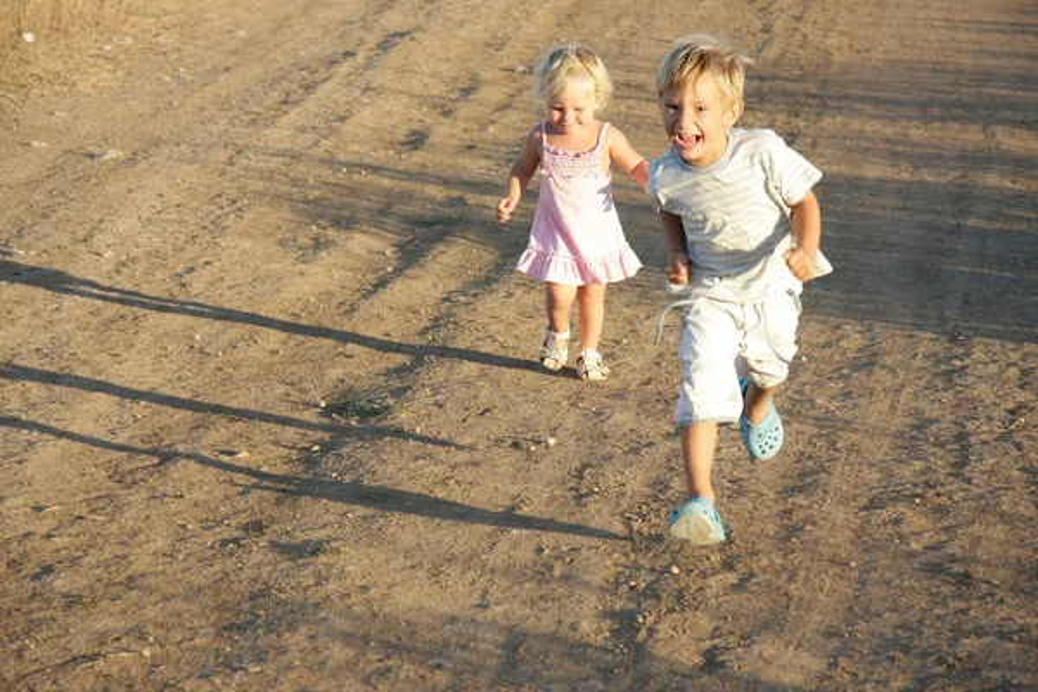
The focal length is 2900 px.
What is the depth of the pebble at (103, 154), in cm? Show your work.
Edge pixels: (89, 158), (122, 152)
Real span ≈ 22.4 cm
Apparent span = √((122 − 89)² + (158 − 152)²) = 34 px
Distance from the camera = focal length × real span / apparent span = 2900 × 22.4 / 34 = 1910.6 cm
